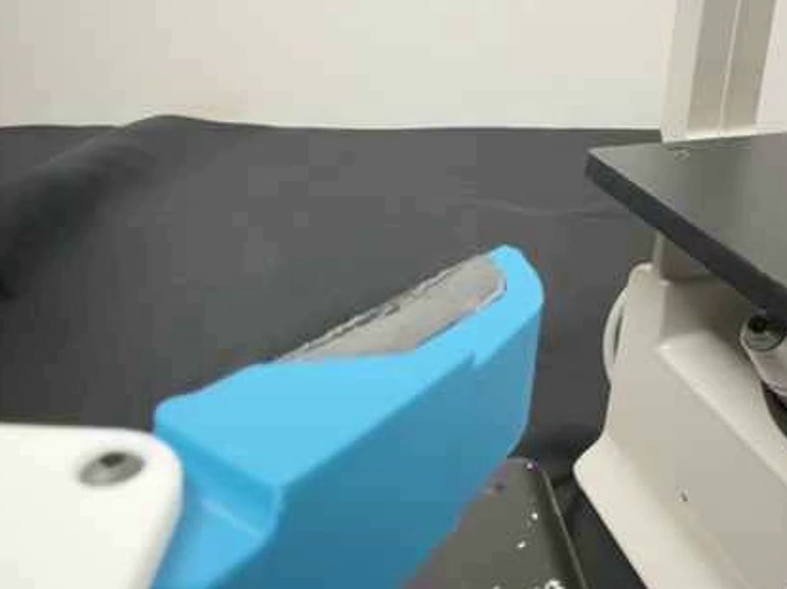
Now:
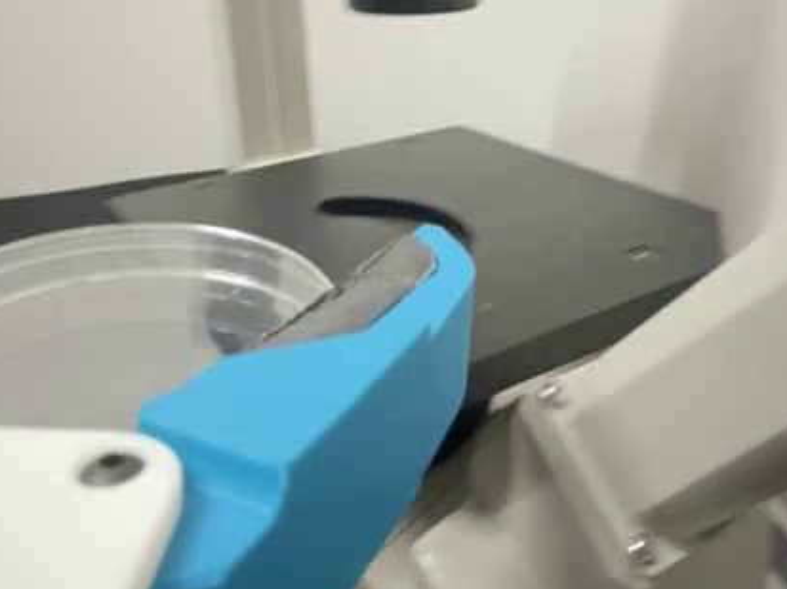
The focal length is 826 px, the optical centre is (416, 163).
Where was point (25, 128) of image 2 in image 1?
[378, 70]
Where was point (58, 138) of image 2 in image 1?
[404, 82]
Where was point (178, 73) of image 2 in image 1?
[519, 32]
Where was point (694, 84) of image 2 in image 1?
out of view
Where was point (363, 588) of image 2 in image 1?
out of view
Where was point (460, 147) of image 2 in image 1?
out of view
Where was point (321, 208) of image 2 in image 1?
out of view
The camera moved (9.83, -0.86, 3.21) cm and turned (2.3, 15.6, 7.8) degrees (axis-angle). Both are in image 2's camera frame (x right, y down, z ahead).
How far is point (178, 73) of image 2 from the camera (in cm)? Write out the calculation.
In image 1: (519, 32)
Lens distortion: small
With the camera's turn undone = (519, 32) rotated by (-2.3, -15.6, -7.8) degrees = (277, 68)
Disparity in x = 277 - 178 = 99 px
Pixels from centre = 277 - 416 = -139 px
Depth = (focal length * move right - pixels from centre * move ahead) / disparity = (826 * 9.83 - (-139) * 3.21) / 99 = (8119.58 - (-446.19)) / 99 = 8565.77 / 99 = 86.5 cm
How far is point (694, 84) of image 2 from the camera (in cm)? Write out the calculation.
In image 1: out of view, so can't triangulate
Estimated depth: about 43.8 cm
